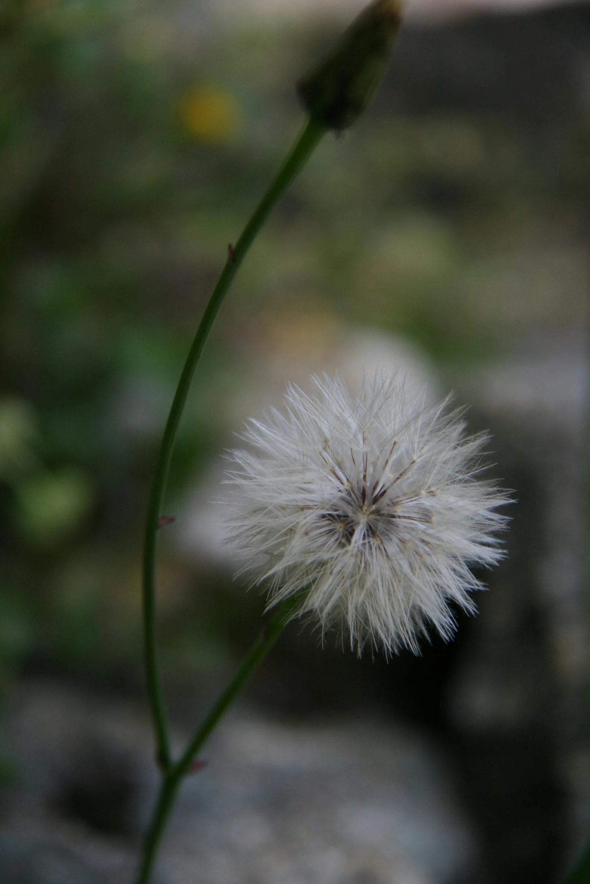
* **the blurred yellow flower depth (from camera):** 40.7 centimetres
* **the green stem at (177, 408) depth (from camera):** 13.8 centimetres
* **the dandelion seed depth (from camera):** 16.1 centimetres
